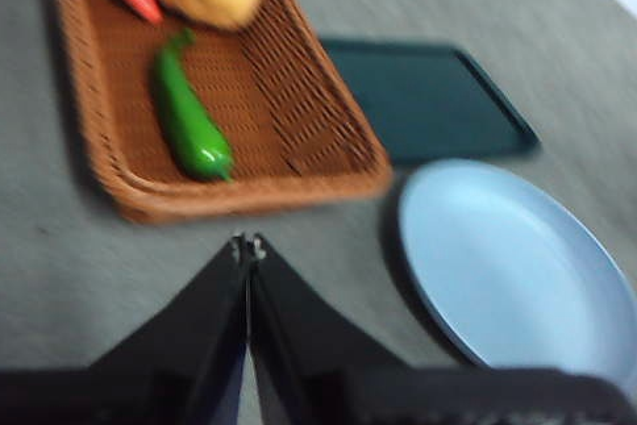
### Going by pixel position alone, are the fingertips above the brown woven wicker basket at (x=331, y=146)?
No.

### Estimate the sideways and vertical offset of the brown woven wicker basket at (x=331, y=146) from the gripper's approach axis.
In the end effector's frame, pointing the fingers straight at the brown woven wicker basket at (x=331, y=146) calls for a shift of 2.3 inches to the right and 3.3 inches down.

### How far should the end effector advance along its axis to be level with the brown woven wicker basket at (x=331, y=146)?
The approach depth from the fingertips to the brown woven wicker basket at (x=331, y=146) is about 10.9 inches.

